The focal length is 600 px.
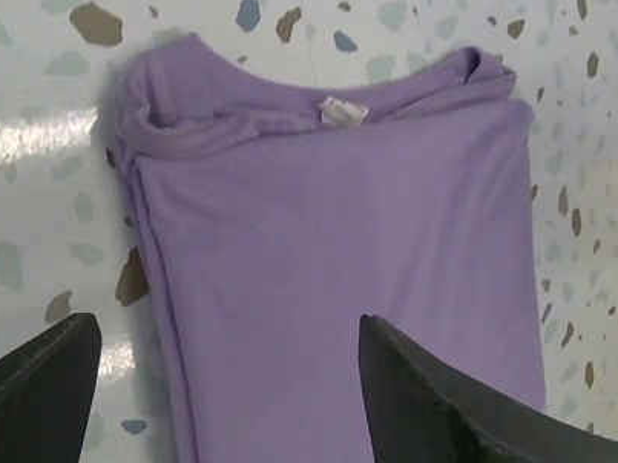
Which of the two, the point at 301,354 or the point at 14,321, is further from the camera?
the point at 301,354

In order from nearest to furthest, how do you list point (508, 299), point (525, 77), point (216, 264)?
1. point (216, 264)
2. point (508, 299)
3. point (525, 77)

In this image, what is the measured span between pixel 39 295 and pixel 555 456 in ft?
0.66

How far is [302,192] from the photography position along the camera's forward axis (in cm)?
27.0

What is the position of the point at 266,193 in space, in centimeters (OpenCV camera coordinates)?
(-1.9, -1.6, 25.9)

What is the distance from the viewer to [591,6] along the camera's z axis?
43.4cm

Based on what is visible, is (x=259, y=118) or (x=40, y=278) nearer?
(x=40, y=278)

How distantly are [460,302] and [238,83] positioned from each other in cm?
17.5

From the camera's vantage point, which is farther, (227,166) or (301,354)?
(301,354)

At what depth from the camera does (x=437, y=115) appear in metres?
0.33

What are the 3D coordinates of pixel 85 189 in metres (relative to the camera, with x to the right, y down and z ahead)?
(-0.088, -0.017, 0.229)

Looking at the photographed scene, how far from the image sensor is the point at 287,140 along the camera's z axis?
26.6 cm

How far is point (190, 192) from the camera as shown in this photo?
0.24 metres

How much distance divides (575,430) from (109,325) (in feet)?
0.64

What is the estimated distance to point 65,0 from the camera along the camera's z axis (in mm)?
219

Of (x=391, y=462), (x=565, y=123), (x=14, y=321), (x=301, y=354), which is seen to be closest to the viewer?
(x=391, y=462)

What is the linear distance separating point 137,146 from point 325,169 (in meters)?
0.09

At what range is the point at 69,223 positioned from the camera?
0.742 ft

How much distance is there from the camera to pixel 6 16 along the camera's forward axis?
0.21m

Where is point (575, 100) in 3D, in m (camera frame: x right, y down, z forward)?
(0.185, -0.092, 0.430)

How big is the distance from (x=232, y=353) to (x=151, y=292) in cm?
4.3

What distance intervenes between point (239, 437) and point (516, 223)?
0.700ft

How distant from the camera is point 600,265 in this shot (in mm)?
465
